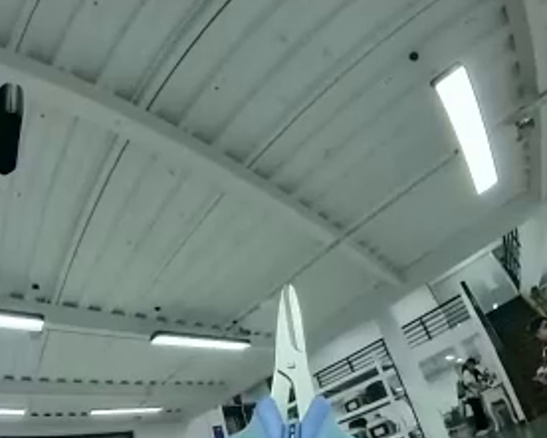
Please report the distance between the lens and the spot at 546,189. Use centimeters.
259 centimeters
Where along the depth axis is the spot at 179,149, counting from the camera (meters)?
1.63 meters
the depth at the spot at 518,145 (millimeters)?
2441 millimeters
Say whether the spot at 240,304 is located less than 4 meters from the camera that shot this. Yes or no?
yes
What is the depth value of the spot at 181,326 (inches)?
123 inches
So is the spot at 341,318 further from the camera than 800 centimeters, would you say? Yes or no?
no
